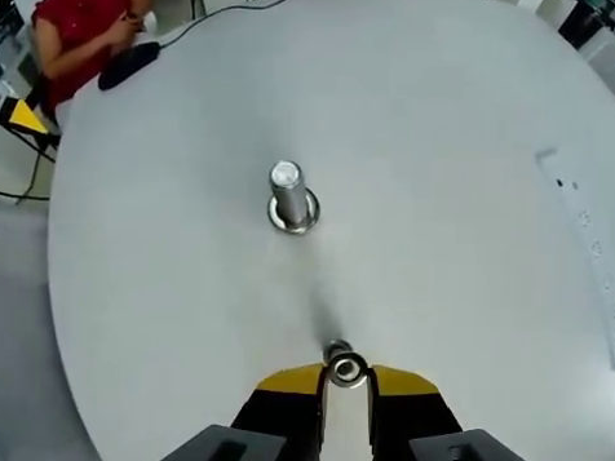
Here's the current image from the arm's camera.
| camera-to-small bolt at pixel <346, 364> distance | 12.1 centimetres |
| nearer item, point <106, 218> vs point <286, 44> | Point <106, 218> |
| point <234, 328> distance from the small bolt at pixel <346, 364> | 9.8 centimetres |
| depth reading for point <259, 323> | 18.7 centimetres |
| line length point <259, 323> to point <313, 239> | 7.4 centimetres |
